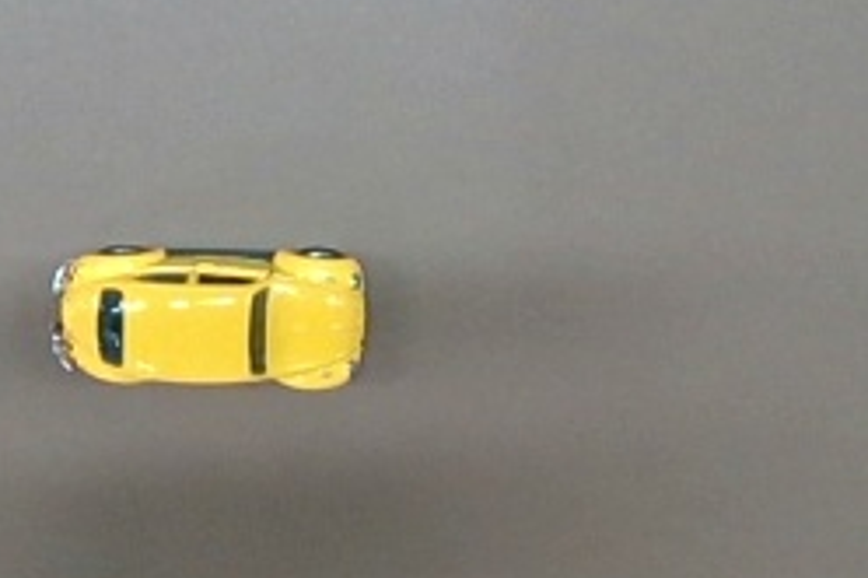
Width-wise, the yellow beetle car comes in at 5 cm.
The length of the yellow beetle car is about 11 cm.
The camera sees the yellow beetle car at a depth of 45 cm.
